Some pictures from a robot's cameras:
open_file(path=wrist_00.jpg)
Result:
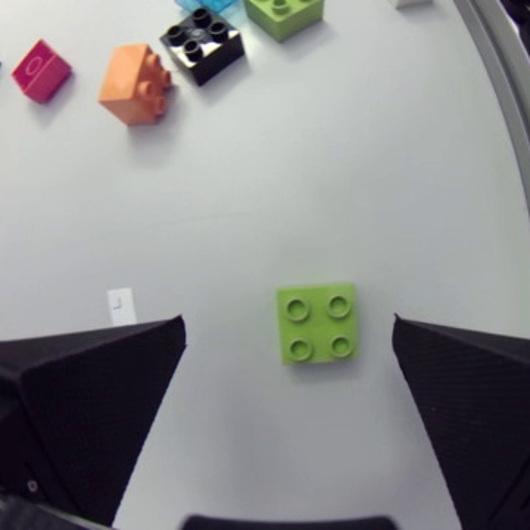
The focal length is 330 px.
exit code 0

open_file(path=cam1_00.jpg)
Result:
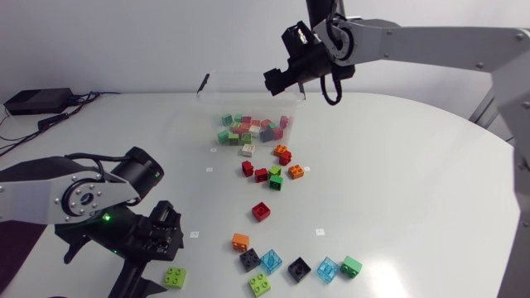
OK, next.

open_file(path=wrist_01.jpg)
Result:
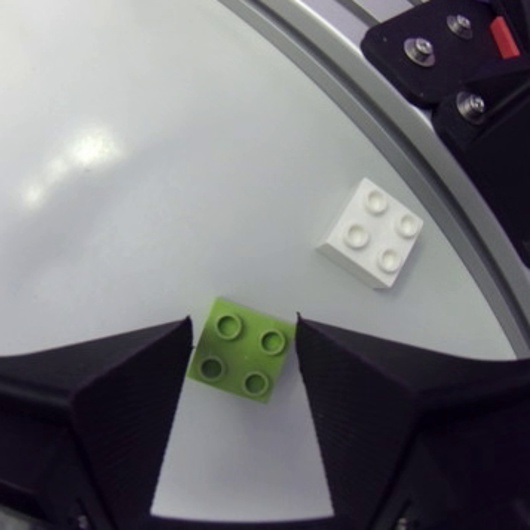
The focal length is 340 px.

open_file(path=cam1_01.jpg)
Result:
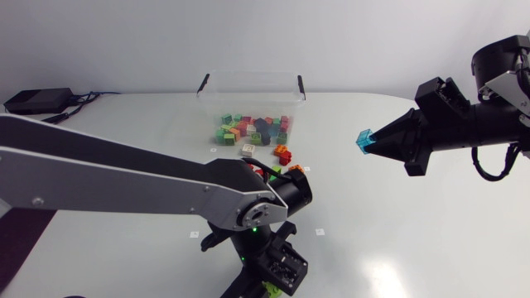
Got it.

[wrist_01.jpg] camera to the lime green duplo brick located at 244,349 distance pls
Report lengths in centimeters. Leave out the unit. 11.6
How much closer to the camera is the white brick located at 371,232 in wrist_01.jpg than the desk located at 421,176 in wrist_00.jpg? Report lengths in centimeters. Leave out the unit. 2.9
